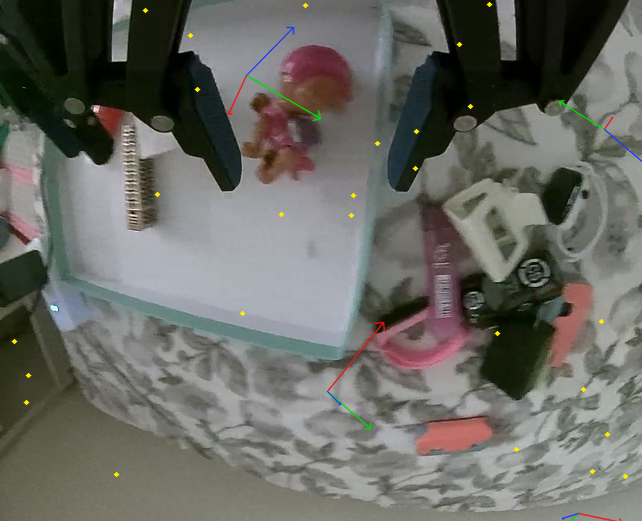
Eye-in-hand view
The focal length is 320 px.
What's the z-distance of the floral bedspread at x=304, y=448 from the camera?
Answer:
Roughly 29.3 cm.
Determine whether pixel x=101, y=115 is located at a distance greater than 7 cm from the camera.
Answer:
Yes.
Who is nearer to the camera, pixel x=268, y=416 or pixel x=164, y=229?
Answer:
Pixel x=164, y=229.
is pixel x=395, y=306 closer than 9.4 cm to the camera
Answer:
No.
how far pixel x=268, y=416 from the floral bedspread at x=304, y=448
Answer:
Roughly 5.8 cm.
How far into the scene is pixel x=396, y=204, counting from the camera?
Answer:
Roughly 19.3 cm.
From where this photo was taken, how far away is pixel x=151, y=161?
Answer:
Roughly 20.9 cm.
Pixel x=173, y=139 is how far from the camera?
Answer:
Roughly 17.3 cm.
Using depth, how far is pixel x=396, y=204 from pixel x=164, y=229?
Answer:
Roughly 17.6 cm.
